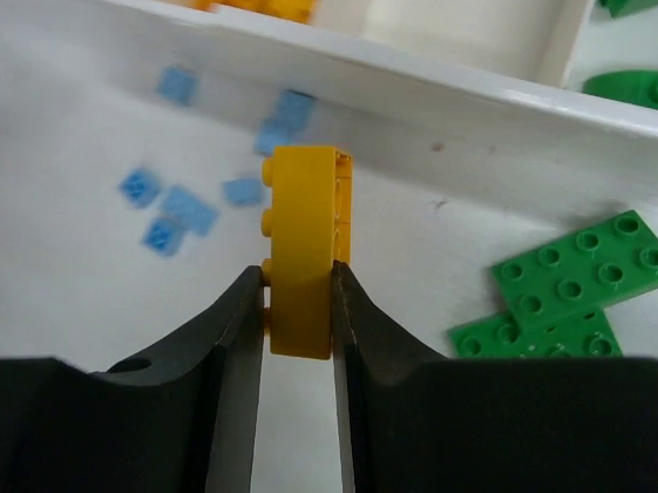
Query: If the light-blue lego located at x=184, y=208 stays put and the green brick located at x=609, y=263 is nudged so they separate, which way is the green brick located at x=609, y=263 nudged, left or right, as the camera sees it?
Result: right
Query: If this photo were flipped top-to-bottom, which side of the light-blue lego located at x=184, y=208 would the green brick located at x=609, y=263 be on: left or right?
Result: right
